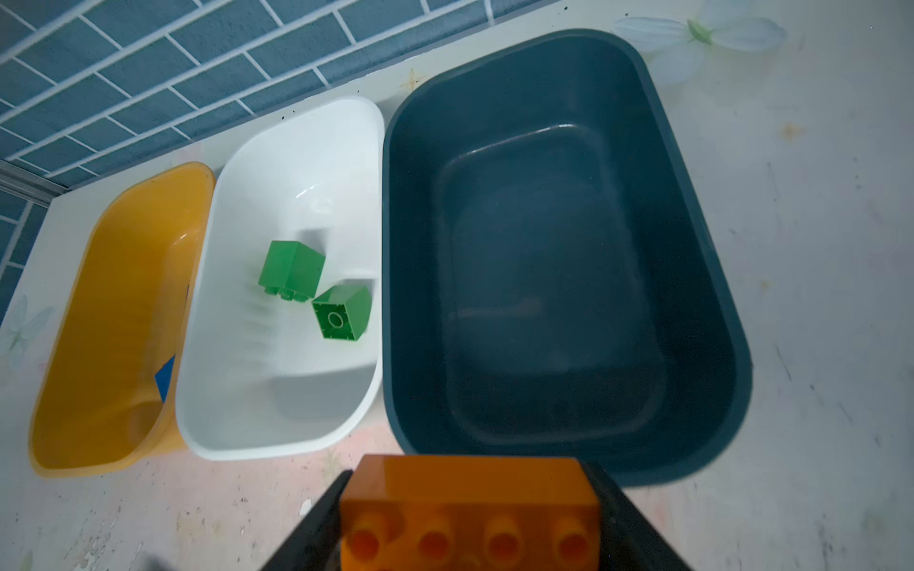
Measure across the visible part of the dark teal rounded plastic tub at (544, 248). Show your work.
Physical size: about 17.0 cm
Opposite edges: (381, 260), (718, 257)
Apparent size = sqrt((718 - 381)^2 + (260 - 257)^2) = 337 px
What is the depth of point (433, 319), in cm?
22.9
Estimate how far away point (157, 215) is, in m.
0.338
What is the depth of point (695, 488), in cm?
17.5
